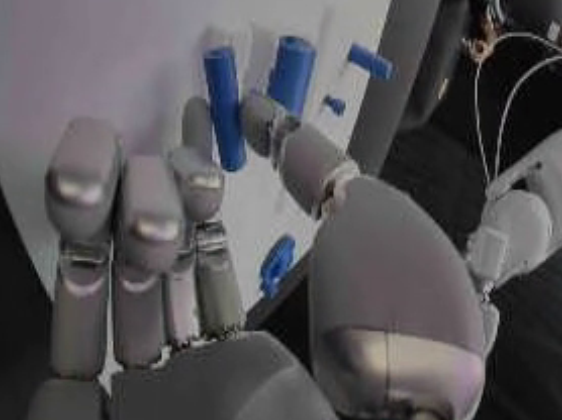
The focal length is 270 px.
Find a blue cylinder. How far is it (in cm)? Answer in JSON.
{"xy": [290, 79], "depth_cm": 15.7}
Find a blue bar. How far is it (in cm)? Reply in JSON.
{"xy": [377, 67], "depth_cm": 22.3}
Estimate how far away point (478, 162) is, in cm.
238.6
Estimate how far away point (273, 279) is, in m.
0.343
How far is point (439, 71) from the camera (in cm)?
113.6
